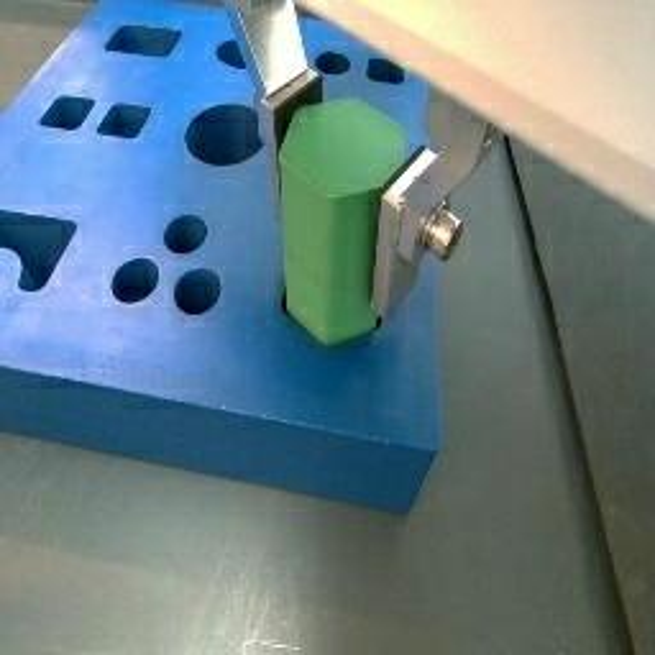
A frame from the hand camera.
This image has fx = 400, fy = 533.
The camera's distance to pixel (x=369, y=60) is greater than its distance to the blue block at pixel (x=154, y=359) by 10.4 cm.
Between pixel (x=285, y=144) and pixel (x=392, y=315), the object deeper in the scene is pixel (x=392, y=315).
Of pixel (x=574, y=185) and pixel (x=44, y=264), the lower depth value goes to pixel (x=44, y=264).
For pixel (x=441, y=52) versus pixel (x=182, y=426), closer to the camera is pixel (x=441, y=52).
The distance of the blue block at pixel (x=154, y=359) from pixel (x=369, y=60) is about 19.7 cm.
